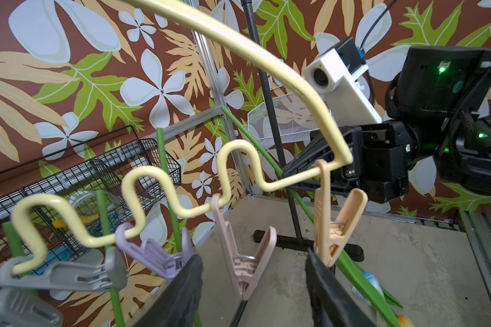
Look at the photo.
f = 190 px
Input: Which direction, left or right, aligns the end effector with the peach clothespin at (333,232)?
Options: left | right
Output: right
Input: Looking down the gripper's axis, how far ahead of the tips is the peach clothespin at (333,232)?
Options: 3.2 in | 6.6 in | 0.7 in | 1.5 in
Output: 1.5 in
